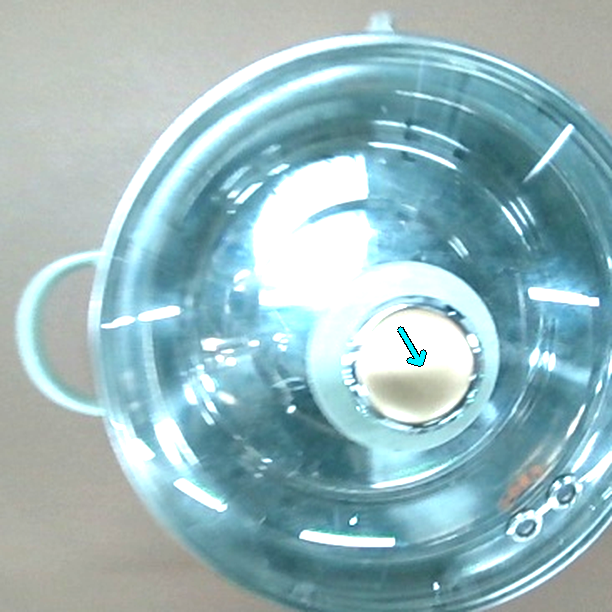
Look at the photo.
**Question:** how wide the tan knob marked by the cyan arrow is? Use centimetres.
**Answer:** The tan knob marked by the cyan arrow is roughly 3.9 centimeters across.

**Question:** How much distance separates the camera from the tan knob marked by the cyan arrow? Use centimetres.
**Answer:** The depth of the tan knob marked by the cyan arrow is 21.2 centimeters.

